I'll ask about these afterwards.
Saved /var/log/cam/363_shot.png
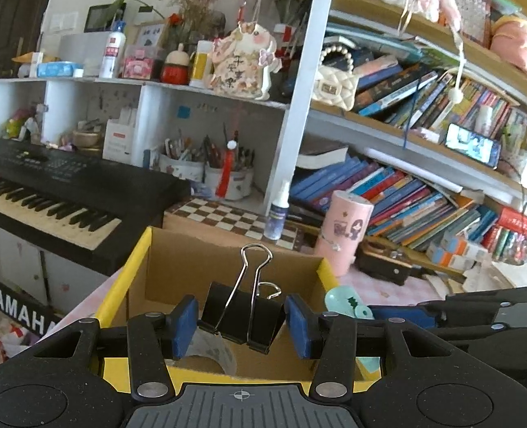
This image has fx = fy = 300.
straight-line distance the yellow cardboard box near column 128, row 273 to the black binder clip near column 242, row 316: 6.9 in
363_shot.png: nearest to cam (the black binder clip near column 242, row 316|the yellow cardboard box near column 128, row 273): the black binder clip
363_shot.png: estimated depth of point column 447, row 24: 21.0 in
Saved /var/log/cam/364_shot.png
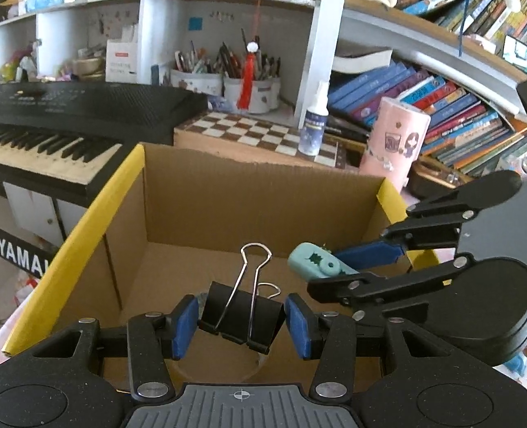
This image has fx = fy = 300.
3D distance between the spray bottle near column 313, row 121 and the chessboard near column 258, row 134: 4.3 in
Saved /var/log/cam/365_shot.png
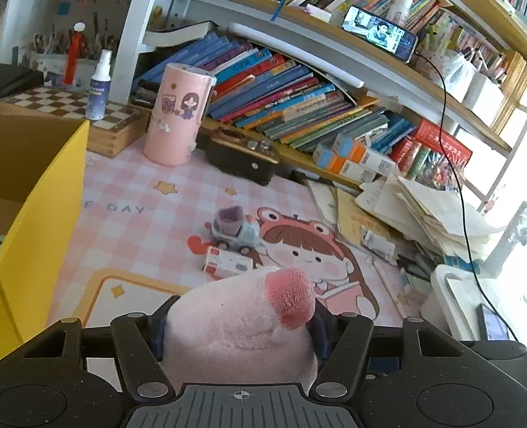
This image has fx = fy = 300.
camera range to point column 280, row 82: 24.3 in
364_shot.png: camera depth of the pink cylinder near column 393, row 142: 17.1 in
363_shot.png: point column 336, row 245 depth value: 23.2 in
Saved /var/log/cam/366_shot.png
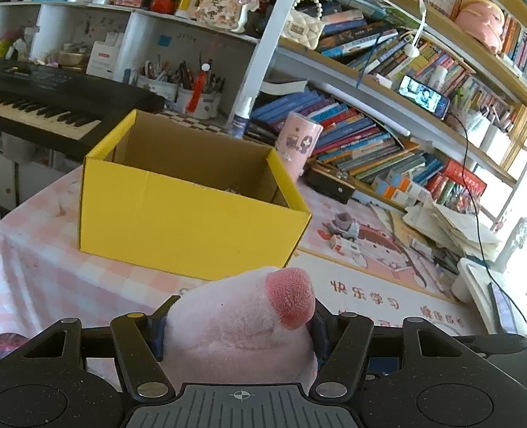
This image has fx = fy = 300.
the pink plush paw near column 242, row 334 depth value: 3.9 in
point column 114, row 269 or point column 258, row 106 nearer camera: point column 114, row 269
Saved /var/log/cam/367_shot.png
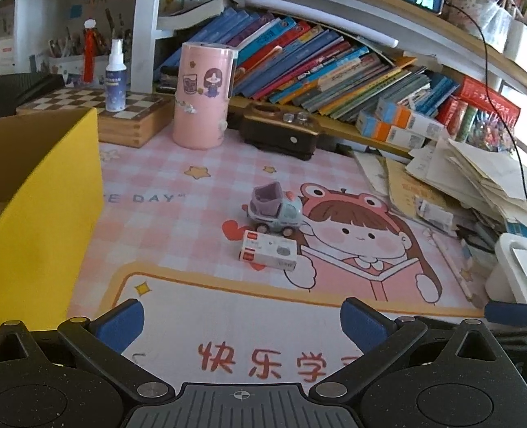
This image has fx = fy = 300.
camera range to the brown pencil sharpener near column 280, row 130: 19.1 in
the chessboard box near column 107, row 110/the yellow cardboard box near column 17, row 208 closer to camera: the yellow cardboard box
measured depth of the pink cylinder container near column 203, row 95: 16.3 in
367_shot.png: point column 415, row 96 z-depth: 22.5 in
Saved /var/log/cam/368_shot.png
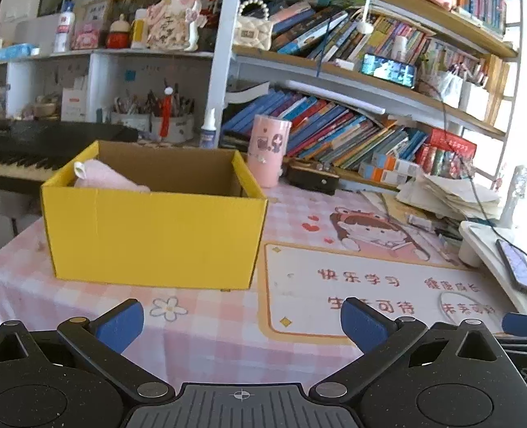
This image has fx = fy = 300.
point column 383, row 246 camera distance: 21.5 in
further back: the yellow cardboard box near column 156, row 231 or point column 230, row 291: point column 230, row 291
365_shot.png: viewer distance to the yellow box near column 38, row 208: 6.4 in
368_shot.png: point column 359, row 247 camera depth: 20.7 in
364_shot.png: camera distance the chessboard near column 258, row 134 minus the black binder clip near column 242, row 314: 14.3 in
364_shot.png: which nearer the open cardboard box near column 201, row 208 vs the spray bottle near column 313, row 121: the open cardboard box
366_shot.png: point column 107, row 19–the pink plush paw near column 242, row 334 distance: 50.0 in
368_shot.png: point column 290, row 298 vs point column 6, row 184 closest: point column 290, row 298
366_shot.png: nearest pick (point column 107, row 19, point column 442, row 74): point column 442, row 74
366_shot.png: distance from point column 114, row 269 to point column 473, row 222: 38.2 in
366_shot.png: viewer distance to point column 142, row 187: 10.7 in
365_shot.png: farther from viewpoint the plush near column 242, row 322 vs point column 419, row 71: point column 419, row 71
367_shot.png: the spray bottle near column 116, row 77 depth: 15.4 in
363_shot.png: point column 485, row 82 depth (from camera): 23.4 in
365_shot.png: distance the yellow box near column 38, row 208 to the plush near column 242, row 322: 6.3 in
